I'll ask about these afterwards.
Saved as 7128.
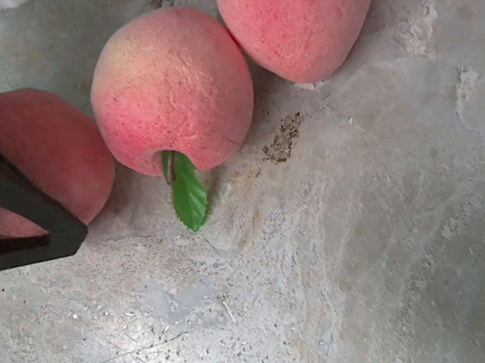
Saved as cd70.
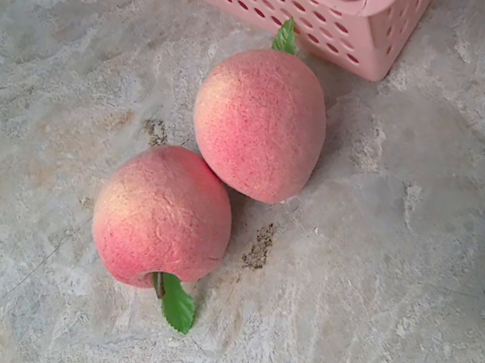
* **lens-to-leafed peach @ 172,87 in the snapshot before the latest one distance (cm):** 18.9
